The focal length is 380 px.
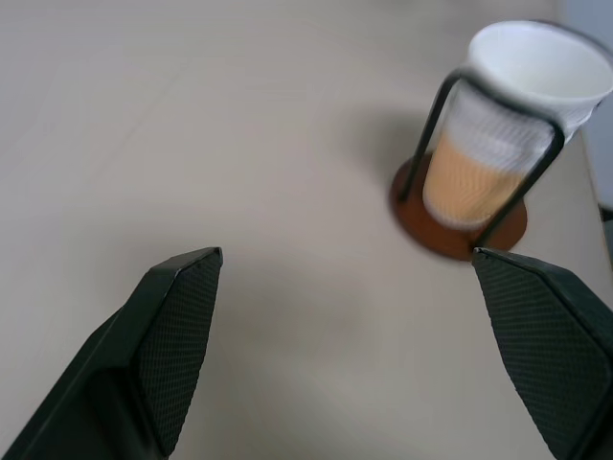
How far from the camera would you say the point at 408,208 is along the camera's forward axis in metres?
0.264

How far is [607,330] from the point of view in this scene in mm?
61

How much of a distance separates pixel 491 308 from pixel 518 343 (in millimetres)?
13

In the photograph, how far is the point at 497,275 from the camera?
91 mm

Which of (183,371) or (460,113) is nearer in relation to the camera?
(183,371)

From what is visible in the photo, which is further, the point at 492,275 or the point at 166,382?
the point at 492,275

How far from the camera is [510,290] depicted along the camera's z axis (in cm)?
8.5

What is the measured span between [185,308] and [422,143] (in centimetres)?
20.4

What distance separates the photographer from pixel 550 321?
2.79 inches

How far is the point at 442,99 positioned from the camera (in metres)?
0.216

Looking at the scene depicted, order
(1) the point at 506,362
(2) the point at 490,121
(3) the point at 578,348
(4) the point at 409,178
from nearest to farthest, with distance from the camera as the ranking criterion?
(3) the point at 578,348 < (1) the point at 506,362 < (2) the point at 490,121 < (4) the point at 409,178

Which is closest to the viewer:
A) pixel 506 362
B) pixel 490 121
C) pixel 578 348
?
pixel 578 348

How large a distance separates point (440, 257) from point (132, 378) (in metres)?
0.213

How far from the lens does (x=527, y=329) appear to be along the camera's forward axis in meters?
0.078

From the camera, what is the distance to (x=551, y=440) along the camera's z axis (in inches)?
2.77

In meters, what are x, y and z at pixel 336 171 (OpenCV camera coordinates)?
(0.022, -0.045, 0.279)

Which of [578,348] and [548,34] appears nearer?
[578,348]

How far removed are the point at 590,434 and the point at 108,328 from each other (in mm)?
82

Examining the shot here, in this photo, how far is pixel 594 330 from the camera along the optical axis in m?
0.061

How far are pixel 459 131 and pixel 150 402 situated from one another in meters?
0.204

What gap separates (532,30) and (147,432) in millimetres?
250

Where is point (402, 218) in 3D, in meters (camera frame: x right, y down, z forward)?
(0.066, -0.009, 0.260)

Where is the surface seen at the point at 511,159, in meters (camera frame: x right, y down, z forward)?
(0.111, -0.039, 0.202)
